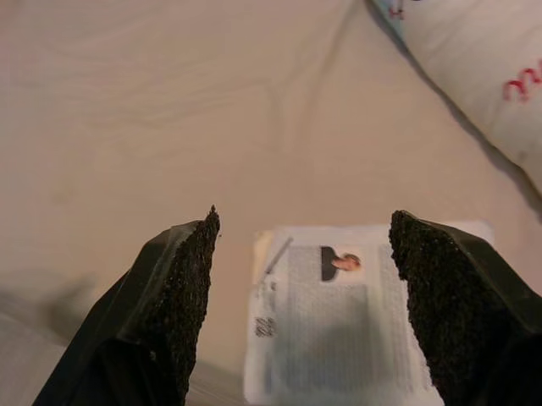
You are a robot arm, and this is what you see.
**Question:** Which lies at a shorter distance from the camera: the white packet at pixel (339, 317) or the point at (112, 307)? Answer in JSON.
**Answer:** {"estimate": "point at (112, 307)"}

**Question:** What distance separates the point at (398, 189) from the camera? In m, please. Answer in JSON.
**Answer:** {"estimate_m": 0.358}

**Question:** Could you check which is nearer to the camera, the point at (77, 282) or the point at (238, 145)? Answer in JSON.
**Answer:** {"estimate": "point at (77, 282)"}

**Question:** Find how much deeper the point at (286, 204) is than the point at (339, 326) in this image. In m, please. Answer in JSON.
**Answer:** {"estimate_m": 0.070}

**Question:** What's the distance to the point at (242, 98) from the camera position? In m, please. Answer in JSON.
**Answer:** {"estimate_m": 0.465}

